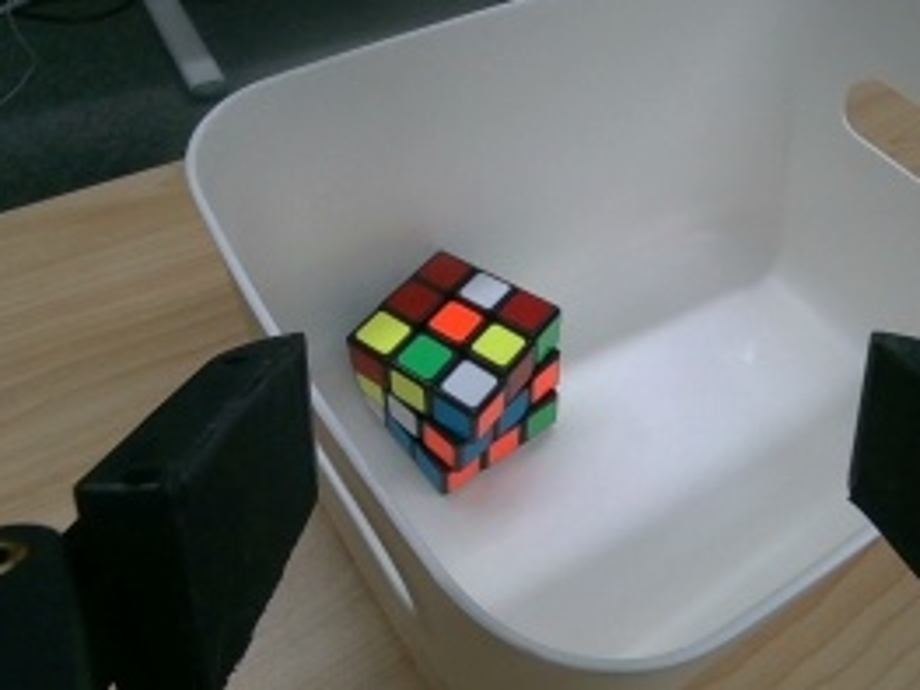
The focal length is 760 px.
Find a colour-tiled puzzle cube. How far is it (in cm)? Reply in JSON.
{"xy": [456, 359], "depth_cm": 26.1}
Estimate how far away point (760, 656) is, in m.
0.271
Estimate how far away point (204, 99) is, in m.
1.482
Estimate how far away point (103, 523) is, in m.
0.065
